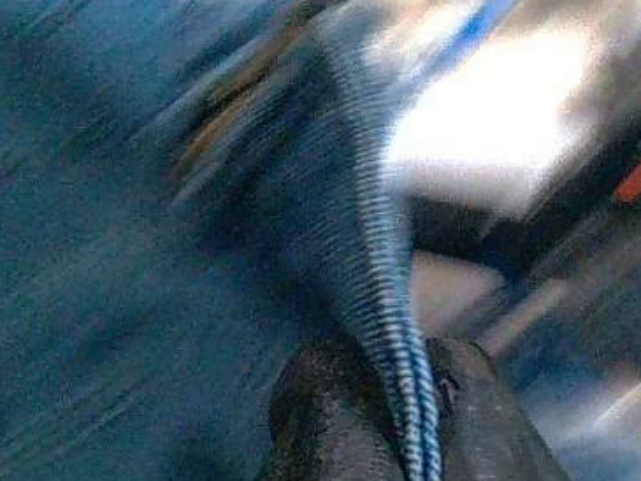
Need to know how much deeper the surface at (510, 32) is than the surface at (380, 471). Roughly is fine.
Answer:
478 mm
In this picture, how far from the camera is the surface at (345, 399)? Roughly is fine.
Answer:
72 mm
What distance separates the surface at (525, 443) from the camera? Roughly is fine.
Answer:
67 mm
How far is the surface at (329, 422) from where the picture was taken? Roughly is fine.
Answer:
68 mm
i need the depth for the surface at (480, 459)
Roughly is fine.
Answer:
63 mm
